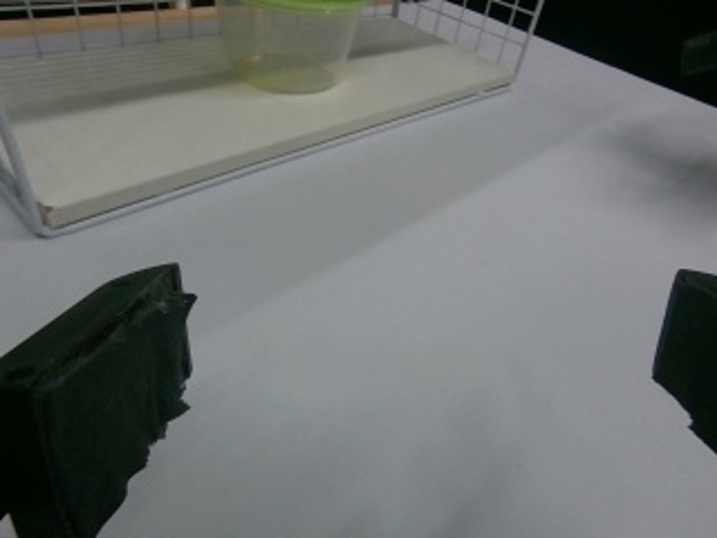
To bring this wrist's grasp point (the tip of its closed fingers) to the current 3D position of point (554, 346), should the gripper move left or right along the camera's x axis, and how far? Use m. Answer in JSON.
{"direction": "right", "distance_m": 0.072}

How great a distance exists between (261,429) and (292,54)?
235 mm

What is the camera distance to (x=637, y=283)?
0.824 ft

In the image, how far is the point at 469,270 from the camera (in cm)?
23.9

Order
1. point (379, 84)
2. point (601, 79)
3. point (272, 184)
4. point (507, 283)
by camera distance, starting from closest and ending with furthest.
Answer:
1. point (507, 283)
2. point (272, 184)
3. point (379, 84)
4. point (601, 79)

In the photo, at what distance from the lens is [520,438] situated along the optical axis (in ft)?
0.565

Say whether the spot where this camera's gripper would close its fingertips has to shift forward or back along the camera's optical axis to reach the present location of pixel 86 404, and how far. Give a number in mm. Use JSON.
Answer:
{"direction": "back", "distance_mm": 50}

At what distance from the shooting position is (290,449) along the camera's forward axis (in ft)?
0.517

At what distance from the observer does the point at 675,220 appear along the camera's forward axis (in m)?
0.307

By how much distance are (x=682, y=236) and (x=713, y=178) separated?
0.118 m

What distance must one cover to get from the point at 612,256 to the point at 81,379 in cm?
27.1

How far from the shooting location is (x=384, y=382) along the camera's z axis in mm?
183

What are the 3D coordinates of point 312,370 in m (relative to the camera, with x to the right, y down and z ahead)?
(-0.017, 0.038, 0.182)

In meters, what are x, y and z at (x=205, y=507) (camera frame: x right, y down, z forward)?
(-0.044, 0.069, 0.141)

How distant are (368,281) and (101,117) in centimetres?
17.1

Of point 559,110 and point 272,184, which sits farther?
point 559,110

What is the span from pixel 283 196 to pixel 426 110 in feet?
0.527

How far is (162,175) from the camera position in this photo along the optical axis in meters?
0.236

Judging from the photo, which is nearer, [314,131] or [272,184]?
[272,184]

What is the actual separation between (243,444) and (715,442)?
127 mm

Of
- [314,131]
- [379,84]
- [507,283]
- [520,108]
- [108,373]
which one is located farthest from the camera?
[520,108]

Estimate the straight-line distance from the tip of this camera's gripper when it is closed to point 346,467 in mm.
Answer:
72

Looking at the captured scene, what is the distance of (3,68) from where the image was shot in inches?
11.37

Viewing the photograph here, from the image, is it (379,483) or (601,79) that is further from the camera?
(601,79)

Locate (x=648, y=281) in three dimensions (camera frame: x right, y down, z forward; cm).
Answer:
(15.6, 0.7, 25.5)

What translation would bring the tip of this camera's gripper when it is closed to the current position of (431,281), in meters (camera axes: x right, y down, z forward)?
(0.021, -0.002, 0.116)

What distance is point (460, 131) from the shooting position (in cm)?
36.0
